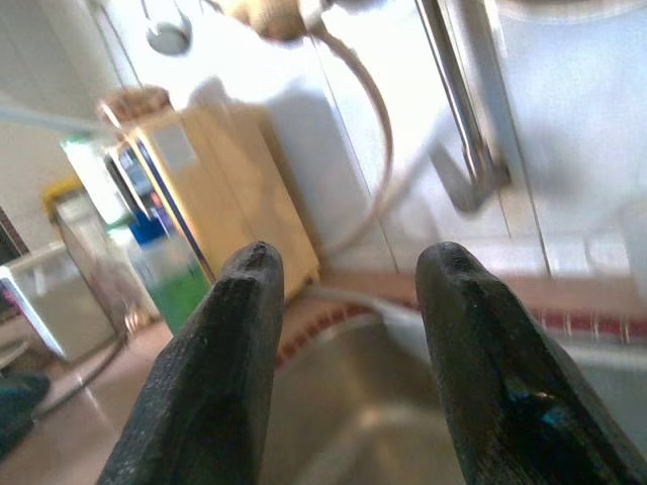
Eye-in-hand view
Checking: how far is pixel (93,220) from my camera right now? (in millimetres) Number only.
797
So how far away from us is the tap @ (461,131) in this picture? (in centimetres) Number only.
36.5
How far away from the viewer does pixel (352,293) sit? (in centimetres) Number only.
53.1
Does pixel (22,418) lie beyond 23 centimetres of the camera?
Yes
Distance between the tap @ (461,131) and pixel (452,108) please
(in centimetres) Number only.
2.2
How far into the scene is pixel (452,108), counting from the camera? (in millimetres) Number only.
361
